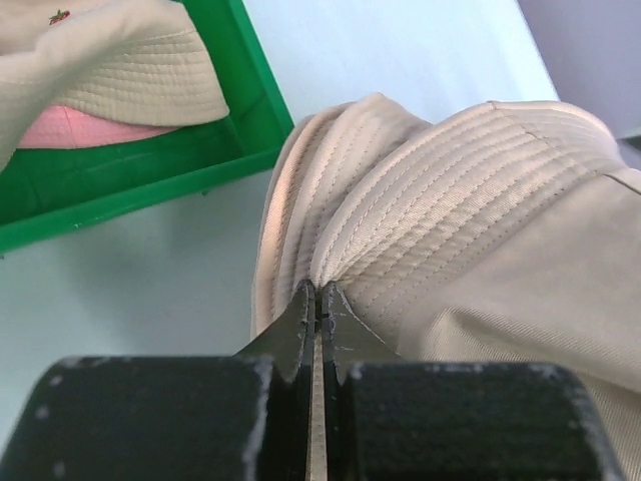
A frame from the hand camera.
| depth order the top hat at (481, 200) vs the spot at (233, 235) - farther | the spot at (233, 235) |
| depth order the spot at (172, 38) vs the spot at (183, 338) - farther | the spot at (183, 338) |
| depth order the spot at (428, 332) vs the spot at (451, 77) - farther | the spot at (451, 77) |
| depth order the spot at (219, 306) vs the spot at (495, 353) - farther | the spot at (219, 306) |
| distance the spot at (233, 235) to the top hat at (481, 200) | 19 centimetres |
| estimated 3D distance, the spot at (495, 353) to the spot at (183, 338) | 21 centimetres |
